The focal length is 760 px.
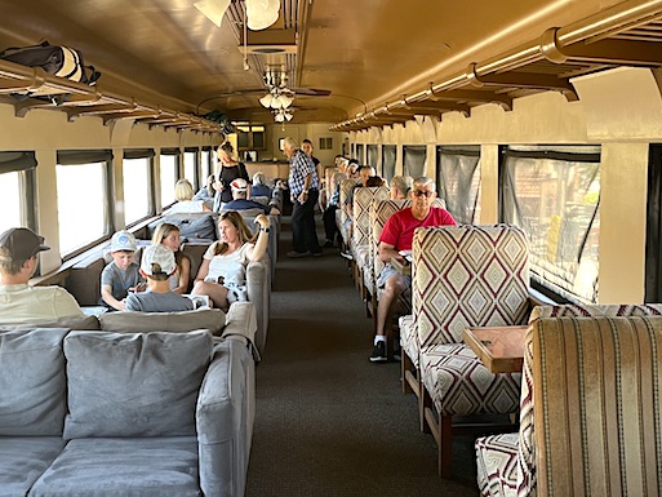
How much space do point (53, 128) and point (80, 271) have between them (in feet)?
3.94

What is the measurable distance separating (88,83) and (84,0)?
54 centimetres

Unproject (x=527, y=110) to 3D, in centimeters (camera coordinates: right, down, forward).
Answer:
(141, -100, 550)

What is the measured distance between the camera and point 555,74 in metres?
4.01

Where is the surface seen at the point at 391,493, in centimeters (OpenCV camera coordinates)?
(31, 124, 386)

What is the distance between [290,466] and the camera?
164 inches

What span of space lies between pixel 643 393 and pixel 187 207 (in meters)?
9.09

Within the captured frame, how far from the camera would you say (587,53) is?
273 cm

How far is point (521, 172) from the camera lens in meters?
6.01

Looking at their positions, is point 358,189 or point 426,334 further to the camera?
point 358,189

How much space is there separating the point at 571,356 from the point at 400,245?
3.75 metres

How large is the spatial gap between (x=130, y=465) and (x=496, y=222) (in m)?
4.19

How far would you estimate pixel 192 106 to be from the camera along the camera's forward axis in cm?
1406

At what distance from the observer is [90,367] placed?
331cm

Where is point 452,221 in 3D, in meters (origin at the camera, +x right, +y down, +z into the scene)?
(0.99, -0.22, 6.25)

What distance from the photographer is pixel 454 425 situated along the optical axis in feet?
14.2

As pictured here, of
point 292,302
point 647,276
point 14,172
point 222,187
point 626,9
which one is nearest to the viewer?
point 626,9

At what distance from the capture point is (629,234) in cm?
368

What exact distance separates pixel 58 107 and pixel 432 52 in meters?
3.58

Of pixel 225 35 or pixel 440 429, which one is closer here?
pixel 440 429

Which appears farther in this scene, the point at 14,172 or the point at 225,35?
the point at 225,35

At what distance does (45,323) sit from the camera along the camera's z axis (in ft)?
12.1

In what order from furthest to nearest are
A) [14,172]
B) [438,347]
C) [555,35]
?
[14,172] → [438,347] → [555,35]
